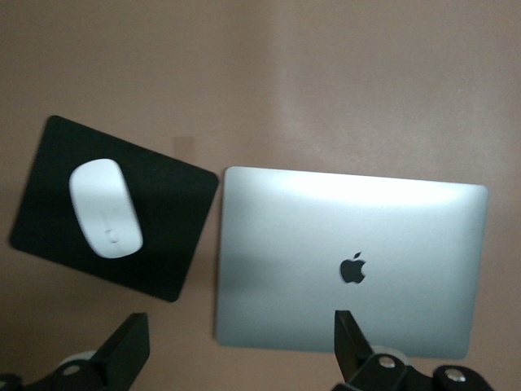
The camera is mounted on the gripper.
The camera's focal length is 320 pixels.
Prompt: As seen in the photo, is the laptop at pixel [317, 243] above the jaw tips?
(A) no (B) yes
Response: B

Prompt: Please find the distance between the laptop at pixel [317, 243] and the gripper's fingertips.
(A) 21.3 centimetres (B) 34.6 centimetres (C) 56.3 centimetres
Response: A

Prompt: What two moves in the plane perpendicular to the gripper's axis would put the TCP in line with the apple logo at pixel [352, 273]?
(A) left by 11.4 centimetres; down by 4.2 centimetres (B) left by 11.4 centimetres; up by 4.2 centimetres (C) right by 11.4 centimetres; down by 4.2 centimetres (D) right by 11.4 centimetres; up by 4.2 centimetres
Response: C

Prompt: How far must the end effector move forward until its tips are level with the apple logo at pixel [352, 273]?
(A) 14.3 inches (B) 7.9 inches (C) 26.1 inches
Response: B

